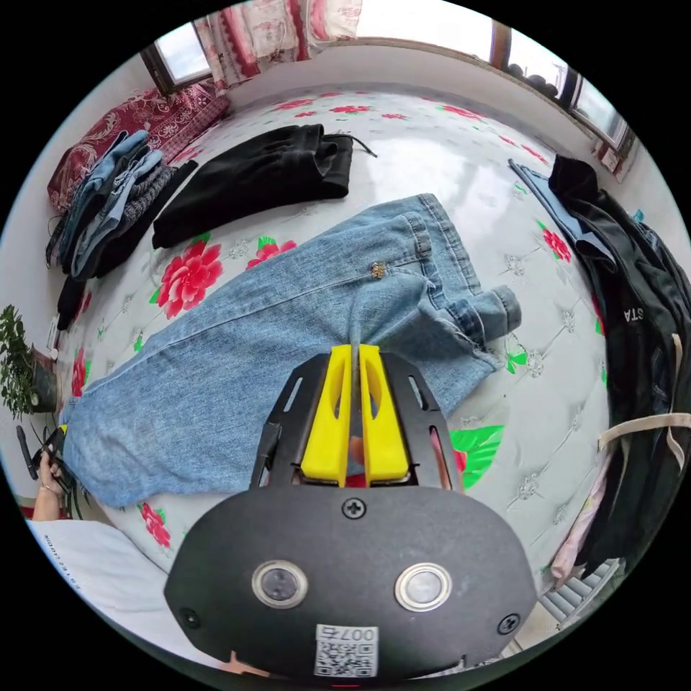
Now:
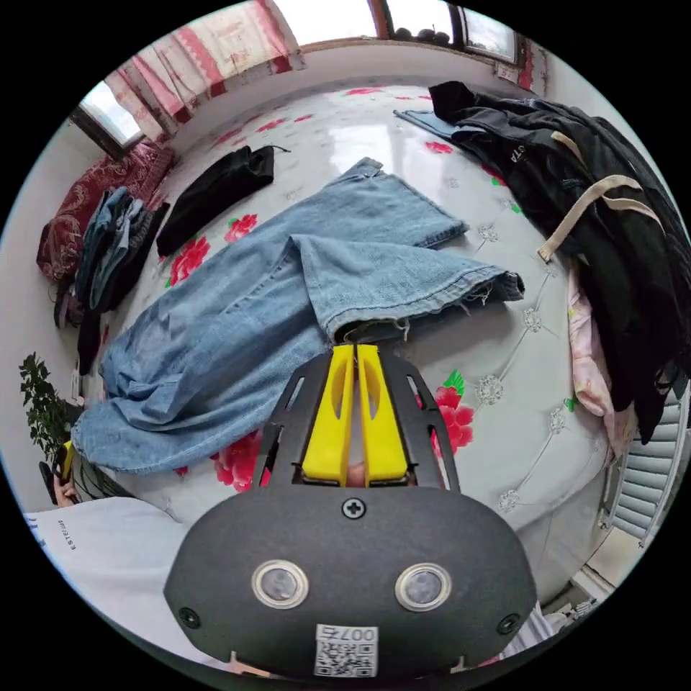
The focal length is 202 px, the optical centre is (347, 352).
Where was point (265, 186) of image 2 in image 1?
[328, 200]
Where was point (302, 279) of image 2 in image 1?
hidden
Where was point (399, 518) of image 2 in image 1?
on the gripper
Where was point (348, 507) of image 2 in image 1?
on the gripper
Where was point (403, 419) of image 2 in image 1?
on the gripper
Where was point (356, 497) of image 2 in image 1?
on the gripper
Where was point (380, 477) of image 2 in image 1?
on the gripper
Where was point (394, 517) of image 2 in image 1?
on the gripper
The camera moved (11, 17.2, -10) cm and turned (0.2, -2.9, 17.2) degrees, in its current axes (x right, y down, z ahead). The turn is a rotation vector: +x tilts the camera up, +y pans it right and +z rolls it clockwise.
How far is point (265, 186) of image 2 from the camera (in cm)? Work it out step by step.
Match in image 1: (328, 200)
Lens distortion: too large to triangulate
Depth ≈ 34.8 cm
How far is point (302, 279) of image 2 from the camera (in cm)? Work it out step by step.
Match in image 1: hidden, so can't triangulate
Depth ≈ 24.4 cm
